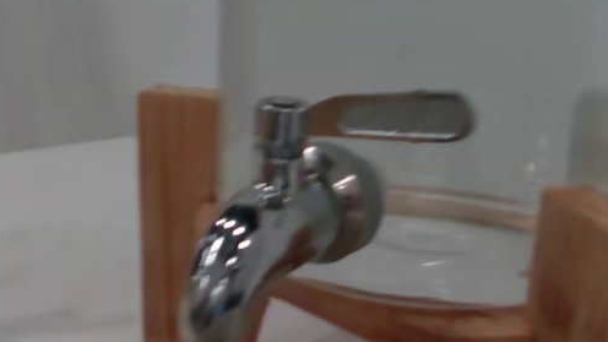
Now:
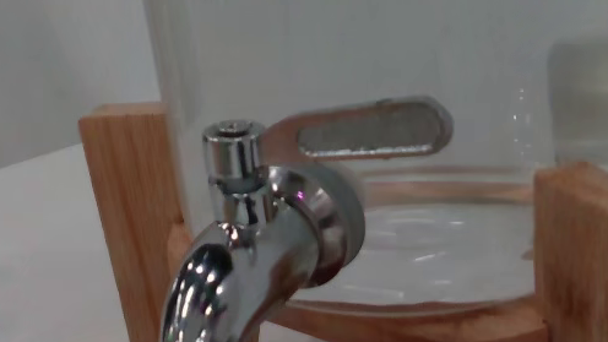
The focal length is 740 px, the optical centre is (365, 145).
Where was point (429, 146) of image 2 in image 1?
[454, 134]
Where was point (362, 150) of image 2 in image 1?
[394, 132]
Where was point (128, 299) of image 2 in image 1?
[149, 267]
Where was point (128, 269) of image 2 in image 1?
[154, 238]
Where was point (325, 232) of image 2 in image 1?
[345, 214]
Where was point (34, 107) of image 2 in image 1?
[76, 101]
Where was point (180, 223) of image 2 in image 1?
[210, 201]
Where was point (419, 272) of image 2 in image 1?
[423, 271]
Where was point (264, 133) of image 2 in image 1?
[310, 107]
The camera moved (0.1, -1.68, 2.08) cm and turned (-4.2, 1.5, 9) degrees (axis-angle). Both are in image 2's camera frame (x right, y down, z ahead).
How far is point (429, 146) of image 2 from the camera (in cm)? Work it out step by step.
Same point in image 1: (454, 134)
Lens distortion: small
With the camera's turn undone = (454, 134) rotated by (4.2, -1.5, -9) degrees = (428, 68)
Parallax in y = 68 - 146 = -78 px
Pixels from centre = 68 - 145 = -77 px
Depth = (focal length × move down - pixels from centre × move ahead) / parallax = (740 × (-1.68) - (-77) × 2.08) / (-78) = (-1243.2 - (-160.16)) / (-78) = -1083.04 / (-78) = 13.9 cm
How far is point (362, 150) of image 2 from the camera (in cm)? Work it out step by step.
Same point in image 1: (394, 132)
Lens distortion: small
With the camera's turn undone = (394, 132) rotated by (4.2, -1.5, -9) degrees = (368, 75)
Parallax in y = 75 - 150 = -75 px
Pixels from centre = 75 - 145 = -70 px
Depth = (focal length × move down - pixels from centre × move ahead) / parallax = (740 × (-1.68) - (-70) × 2.08) / (-75) = (-1243.2 - (-145.6)) / (-75) = -1097.6 / (-75) = 14.6 cm
